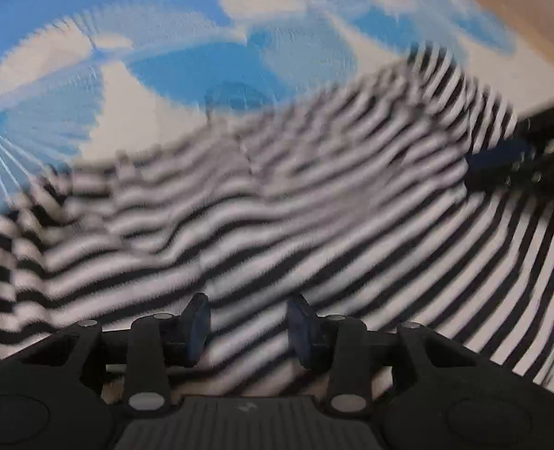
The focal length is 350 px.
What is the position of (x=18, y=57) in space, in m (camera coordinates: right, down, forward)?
(-0.272, -0.180, 0.256)

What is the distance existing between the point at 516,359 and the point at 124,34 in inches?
17.05

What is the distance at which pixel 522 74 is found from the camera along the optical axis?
1.450 ft

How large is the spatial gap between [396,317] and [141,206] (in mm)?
153

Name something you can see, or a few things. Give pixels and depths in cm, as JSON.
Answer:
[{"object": "garment", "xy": [429, 171], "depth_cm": 24.0}]

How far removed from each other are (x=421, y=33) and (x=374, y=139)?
301 millimetres

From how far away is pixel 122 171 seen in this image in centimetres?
19.6

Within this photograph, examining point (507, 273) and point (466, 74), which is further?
point (466, 74)

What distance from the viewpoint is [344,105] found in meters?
0.268

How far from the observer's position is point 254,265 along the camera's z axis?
17.5 centimetres

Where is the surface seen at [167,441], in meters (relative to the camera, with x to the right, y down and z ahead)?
(-0.018, 0.037, 0.048)

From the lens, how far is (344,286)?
178 millimetres

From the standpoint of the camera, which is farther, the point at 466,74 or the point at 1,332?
the point at 466,74

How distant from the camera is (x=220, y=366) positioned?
0.143 meters

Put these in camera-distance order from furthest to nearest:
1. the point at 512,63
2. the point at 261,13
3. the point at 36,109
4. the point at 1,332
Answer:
the point at 512,63
the point at 261,13
the point at 36,109
the point at 1,332

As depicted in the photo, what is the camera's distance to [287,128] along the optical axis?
241mm

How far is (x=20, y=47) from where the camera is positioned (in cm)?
26.6

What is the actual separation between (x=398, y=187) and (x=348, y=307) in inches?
3.87
